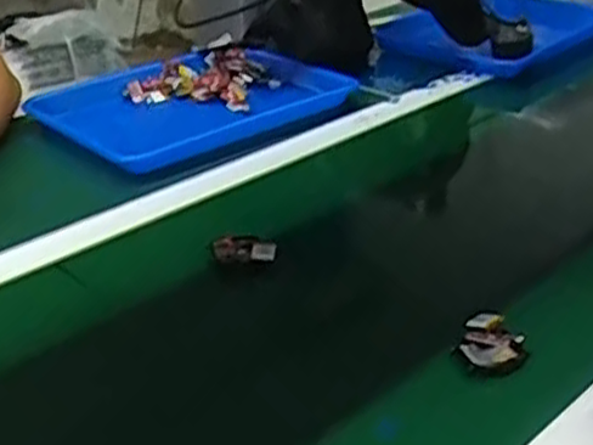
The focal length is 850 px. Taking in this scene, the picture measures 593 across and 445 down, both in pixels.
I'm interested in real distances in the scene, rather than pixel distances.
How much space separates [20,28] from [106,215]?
1.663 meters

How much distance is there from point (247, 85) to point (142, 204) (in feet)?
0.993

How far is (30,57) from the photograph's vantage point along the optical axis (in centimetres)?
228.6

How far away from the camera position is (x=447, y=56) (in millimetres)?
1100

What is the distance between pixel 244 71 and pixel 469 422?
0.529m

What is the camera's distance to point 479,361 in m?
0.577

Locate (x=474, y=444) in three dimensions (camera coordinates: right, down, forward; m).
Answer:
(0.227, 0.283, 1.074)

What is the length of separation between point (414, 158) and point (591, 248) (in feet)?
1.791

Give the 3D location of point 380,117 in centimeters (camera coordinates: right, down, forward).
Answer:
(10.1, -12.5, 100.8)

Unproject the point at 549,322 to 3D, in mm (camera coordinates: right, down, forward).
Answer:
(300, 119, 994)

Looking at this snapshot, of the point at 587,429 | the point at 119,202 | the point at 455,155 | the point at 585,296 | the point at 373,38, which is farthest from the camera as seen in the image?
the point at 455,155

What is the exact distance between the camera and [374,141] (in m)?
1.394

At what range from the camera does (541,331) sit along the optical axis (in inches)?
39.69

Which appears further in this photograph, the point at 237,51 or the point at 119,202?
the point at 237,51

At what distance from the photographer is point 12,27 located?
2295 millimetres

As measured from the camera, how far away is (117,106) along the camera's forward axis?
101.3 cm

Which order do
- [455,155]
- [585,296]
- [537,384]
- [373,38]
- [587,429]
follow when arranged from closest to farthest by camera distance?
1. [587,429]
2. [585,296]
3. [537,384]
4. [373,38]
5. [455,155]

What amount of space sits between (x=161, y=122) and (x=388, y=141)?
1.668ft

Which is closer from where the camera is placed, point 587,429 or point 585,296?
point 587,429

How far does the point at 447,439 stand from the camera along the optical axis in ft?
3.462

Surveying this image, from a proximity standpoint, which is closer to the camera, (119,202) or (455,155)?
(119,202)

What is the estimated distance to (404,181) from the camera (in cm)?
149.3

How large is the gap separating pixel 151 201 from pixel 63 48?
1.621 m
